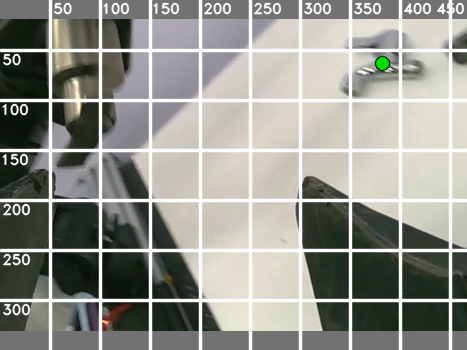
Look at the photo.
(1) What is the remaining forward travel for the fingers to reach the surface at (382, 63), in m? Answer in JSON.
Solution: {"value_m": 0.286}
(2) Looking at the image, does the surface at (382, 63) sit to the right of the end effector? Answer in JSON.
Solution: {"value": true}
